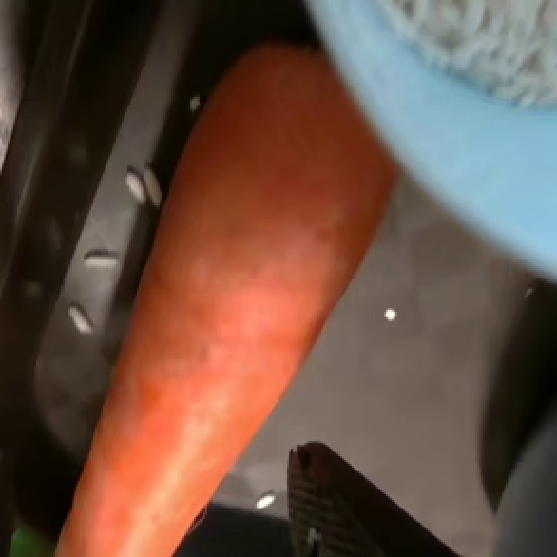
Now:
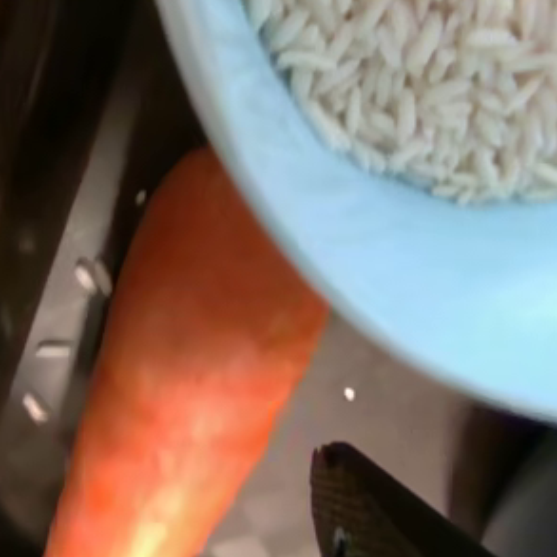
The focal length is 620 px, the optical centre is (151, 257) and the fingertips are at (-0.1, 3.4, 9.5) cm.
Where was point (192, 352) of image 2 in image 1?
[248, 246]
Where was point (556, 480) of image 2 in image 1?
out of view
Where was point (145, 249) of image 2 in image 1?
[202, 146]
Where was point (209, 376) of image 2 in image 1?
[264, 270]
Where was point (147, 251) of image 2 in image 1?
[204, 147]
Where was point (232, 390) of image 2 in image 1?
[287, 284]
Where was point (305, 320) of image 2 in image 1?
[365, 213]
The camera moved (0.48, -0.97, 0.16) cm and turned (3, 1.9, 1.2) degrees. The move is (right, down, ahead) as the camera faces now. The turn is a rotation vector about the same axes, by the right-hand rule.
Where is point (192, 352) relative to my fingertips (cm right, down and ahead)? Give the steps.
Same point in image 1: (248, 246)
Lens distortion: small
Corrected for the turn = (248, 246) rotated by (-3, -1.9, -1.2) degrees = (227, 277)
Disparity in y = 277 - 352 = -75 px
Pixels from centre = 277 - 257 = 20 px
Depth = (focal length * move down - pixels from centre * move ahead) / disparity = (620 * (-0.97) - 20 * 0.16) / (-75) = (-601.4 - 3.2) / (-75) = -604.6 / (-75) = 8.1 cm
Right of the camera = (x - centre x) * depth / focal length = (192 - 151) * 8.1 / 620 = 0.5 cm
Down from the camera = (y - centre y) * depth / focal length = (352 - 257) * 8.1 / 620 = 1.2 cm
Offset = (right, down, depth) - fingertips = (0.5, 1.2, 8.1) - (-0.1, 3.4, 9.5) = (0.6, -2.2, -1.4) cm
Between the fingers? no
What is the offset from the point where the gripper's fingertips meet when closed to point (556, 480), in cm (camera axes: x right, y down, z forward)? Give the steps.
Same point in image 1: out of view, so can't triangulate
Estimated depth ≈ 10.5 cm
Right of the camera = (x - centre x) * depth / focal length = (556 - 151) * 10.5 / 620 = 6.9 cm
Down from the camera = (y - centre y) * depth / focal length = (480 - 257) * 10.5 / 620 = 3.8 cm
Offset = (right, down, depth) - fingertips = (6.9, 3.8, 10.5) - (-0.1, 3.4, 9.5) = (7.0, 0.4, 1.0) cm
Between the fingers? no
